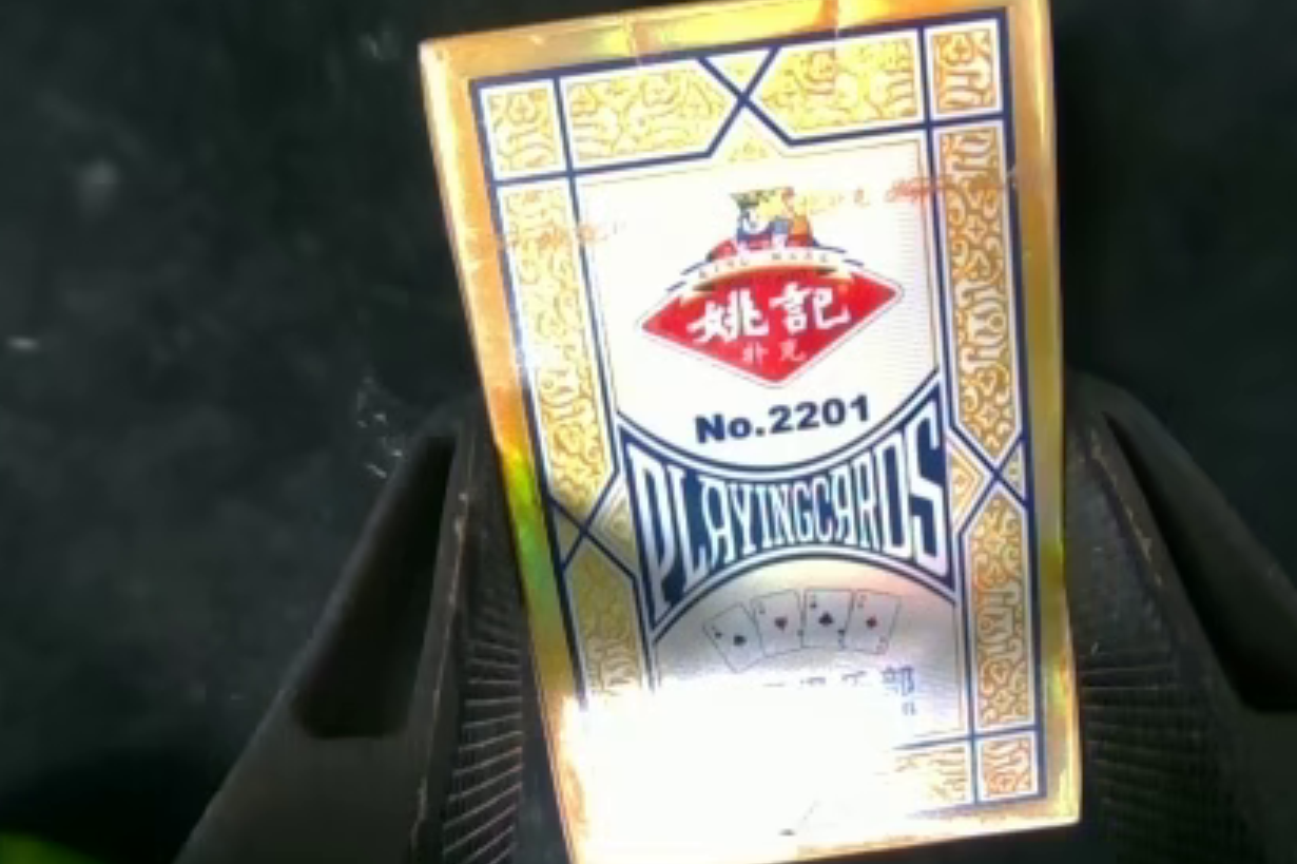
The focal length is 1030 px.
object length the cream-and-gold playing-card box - 10 centimetres
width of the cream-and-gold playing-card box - 6 centimetres
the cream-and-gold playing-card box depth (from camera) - 10 centimetres
